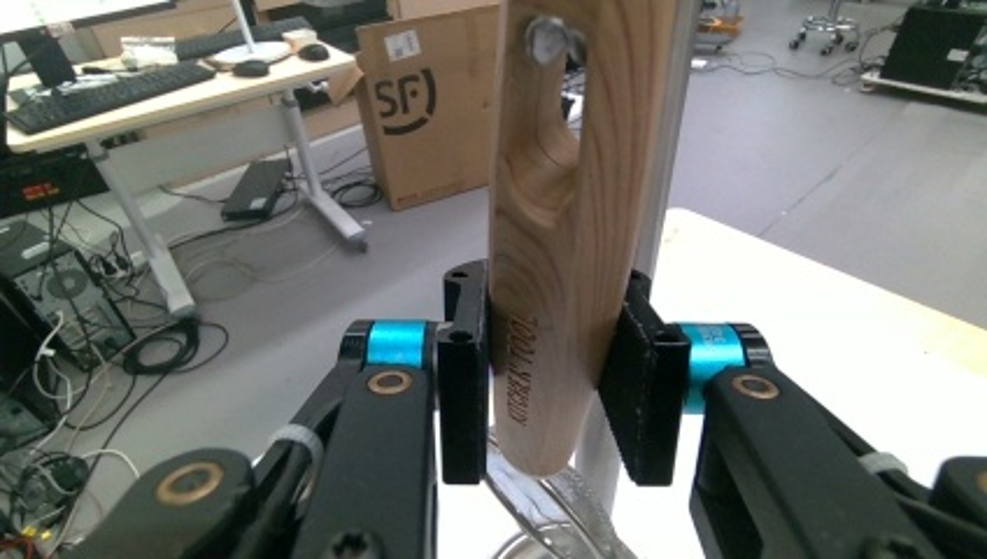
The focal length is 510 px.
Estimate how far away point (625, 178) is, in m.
0.077
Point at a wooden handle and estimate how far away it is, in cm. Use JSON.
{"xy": [571, 182], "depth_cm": 8.1}
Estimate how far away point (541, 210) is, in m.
0.082
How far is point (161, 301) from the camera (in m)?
1.602
